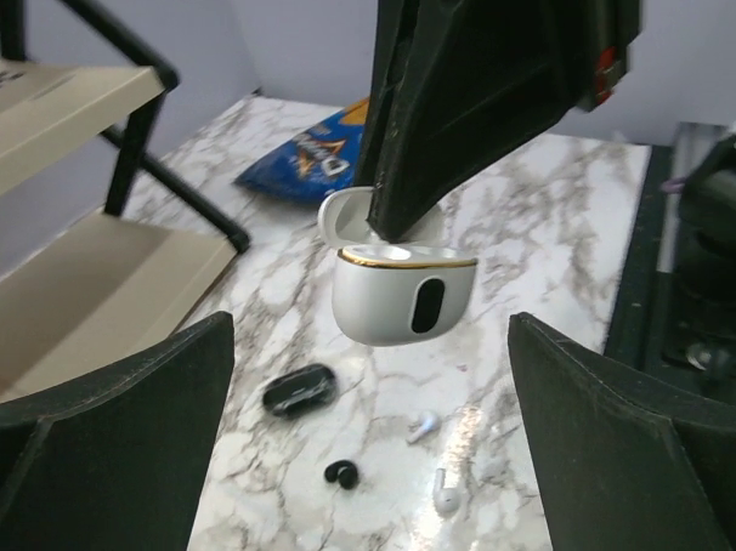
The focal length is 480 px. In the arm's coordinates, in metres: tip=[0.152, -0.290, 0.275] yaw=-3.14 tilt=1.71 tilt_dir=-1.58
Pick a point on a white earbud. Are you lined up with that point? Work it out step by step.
White earbud: at (446, 499)
Going straight down, the gripper lands at: (371, 325)
Offset right in the image ≈ 0.015 m
Offset up in the image ≈ 0.043 m (measured parallel to the ground, though from here the point appears below the landing spot)
Image right, in the arm's axes = (cos(yaw), sin(yaw)) = (cos(-3.14), sin(-3.14)) = (-1.000, -0.002)
Image up, in the arm's axes = (-sin(yaw), cos(yaw)) = (0.002, -1.000)
Move = offset right · image right + offset up · image up = 0.015 · (-1.000, -0.002) + 0.043 · (0.002, -1.000) = (-0.015, -0.043) m
New position = tip + move = (0.152, -0.290) + (-0.015, -0.043) = (0.137, -0.333) m
Distance to move = √((-0.015)² + (-0.043)²) = 0.046 m
Lined up (within 0.02 m)? 0.046 ≥ 0.02, so no
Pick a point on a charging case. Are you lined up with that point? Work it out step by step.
Charging case: at (403, 293)
Going straight down, the gripper lands at: (371, 325)
Offset right in the image ≈ 0.011 m
Offset up in the image ≈ 0.004 m
Image right, in the arm's axes = (cos(yaw), sin(yaw)) = (cos(-3.14), sin(-3.14)) = (-1.000, -0.002)
Image up, in the arm's axes = (-sin(yaw), cos(yaw)) = (0.002, -1.000)
Move = offset right · image right + offset up · image up = 0.011 · (-1.000, -0.002) + 0.004 · (0.002, -1.000) = (-0.011, -0.004) m
New position = tip + move = (0.152, -0.290) + (-0.011, -0.004) = (0.141, -0.294) m
Distance to move = √((-0.011)² + (-0.004)²) = 0.012 m
Lined up (within 0.02 m)? 0.012 < 0.02, so yes
